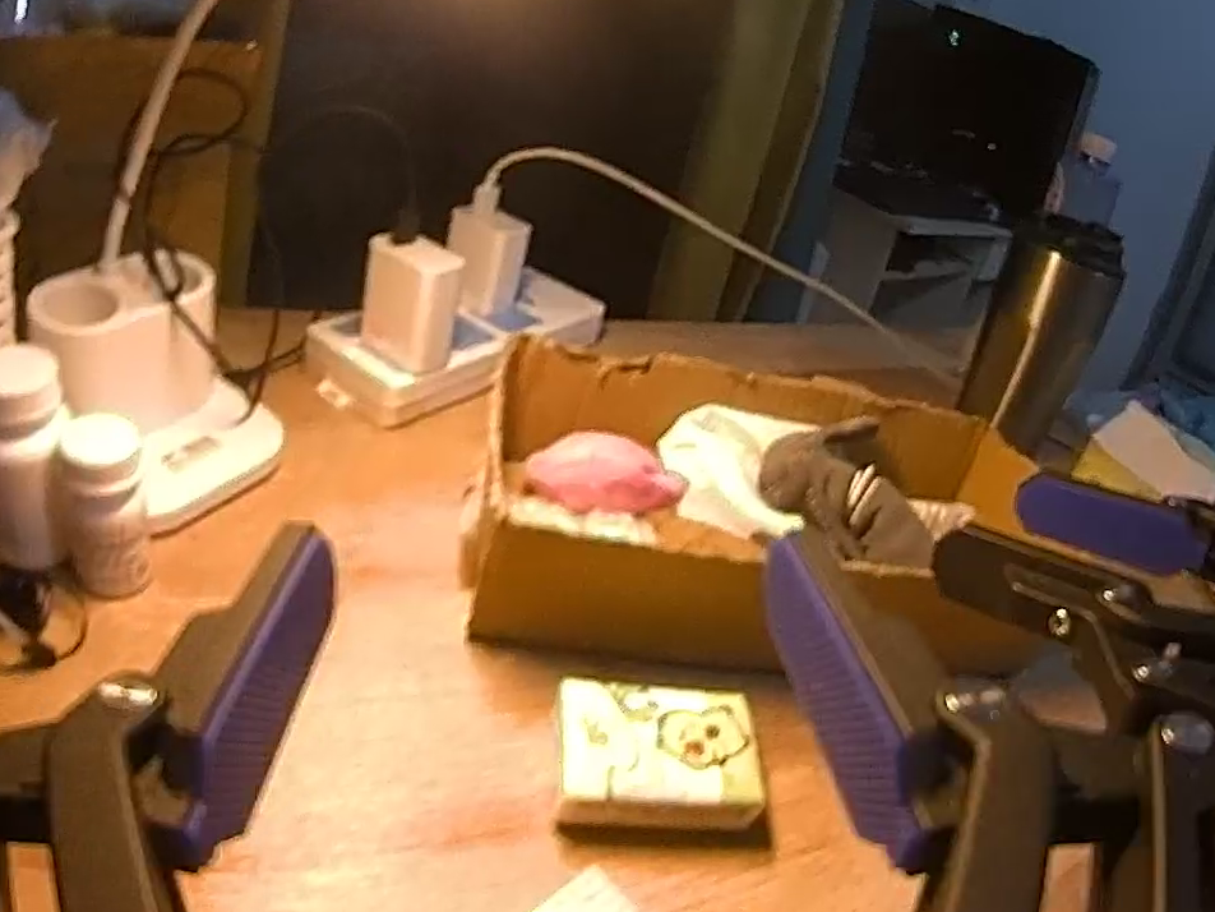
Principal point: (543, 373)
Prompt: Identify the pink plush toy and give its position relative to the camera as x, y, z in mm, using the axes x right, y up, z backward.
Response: (17, -49, -289)

